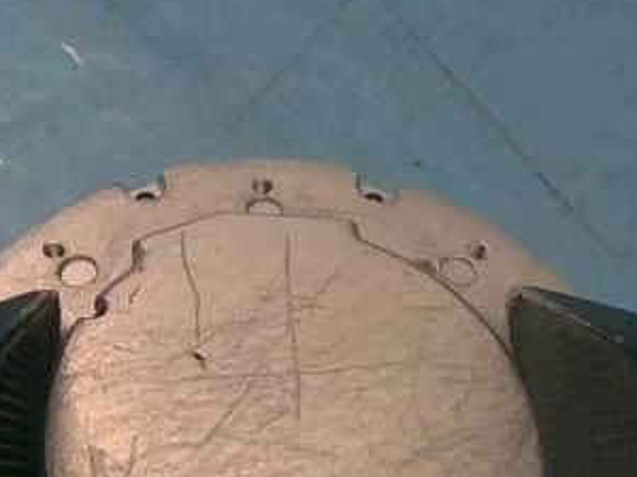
**Question:** How much more distant from the viewpoint is the spot at <586, 45> than the spot at <207, 403> (m)?
**Answer:** Roughly 0.115 m

**Question:** How much more distant from the viewpoint is the spot at <231, 11> than the lid near <286, 435> (m)?
**Answer:** Roughly 0.113 m

**Question:** How much more distant from the viewpoint is the spot at <299, 52> than the spot at <346, 173> (m)?
**Answer:** Roughly 0.071 m

